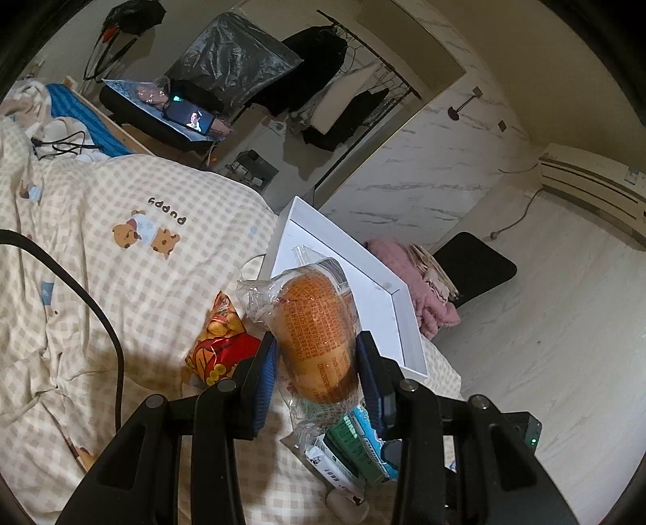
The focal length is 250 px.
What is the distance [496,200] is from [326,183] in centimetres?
105.5

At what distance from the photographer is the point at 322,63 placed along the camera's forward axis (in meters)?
1.021

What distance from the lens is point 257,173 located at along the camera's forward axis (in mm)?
1396

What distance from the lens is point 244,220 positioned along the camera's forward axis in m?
0.292

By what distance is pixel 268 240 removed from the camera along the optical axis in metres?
0.304

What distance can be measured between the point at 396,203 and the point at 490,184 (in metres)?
0.679

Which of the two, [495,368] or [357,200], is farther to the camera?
[357,200]

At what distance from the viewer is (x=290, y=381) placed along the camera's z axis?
10.3cm

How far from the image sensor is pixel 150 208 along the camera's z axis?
0.220m

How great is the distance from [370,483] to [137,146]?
2.422 feet

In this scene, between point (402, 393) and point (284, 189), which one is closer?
point (402, 393)

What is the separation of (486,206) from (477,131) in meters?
0.462

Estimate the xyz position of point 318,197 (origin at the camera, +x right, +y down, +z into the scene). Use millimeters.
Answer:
(12, -463, 1425)

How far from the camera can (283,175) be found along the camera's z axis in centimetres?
167.0

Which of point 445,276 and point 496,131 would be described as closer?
point 445,276

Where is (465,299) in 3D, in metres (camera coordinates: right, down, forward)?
(0.620, 0.099, 0.899)

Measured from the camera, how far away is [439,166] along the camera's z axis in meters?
1.175
